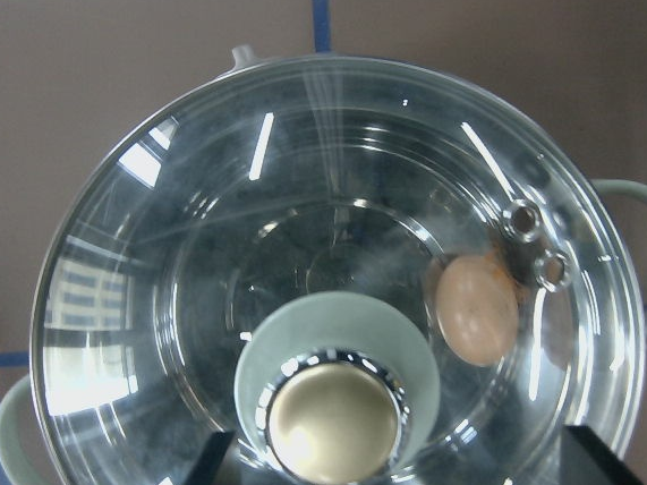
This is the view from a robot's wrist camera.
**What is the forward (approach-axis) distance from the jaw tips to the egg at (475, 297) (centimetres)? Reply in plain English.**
The forward distance from the fingertips along the gripper's axis to the egg at (475, 297) is 10.7 centimetres.

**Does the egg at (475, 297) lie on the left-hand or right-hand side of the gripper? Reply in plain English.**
In this image, the egg at (475, 297) sits on the gripper's right.

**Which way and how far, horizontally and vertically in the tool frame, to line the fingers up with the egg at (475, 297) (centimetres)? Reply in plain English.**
The alignment correction needed for the egg at (475, 297) in the gripper's own frame is 4.8 centimetres right and 2.3 centimetres up.

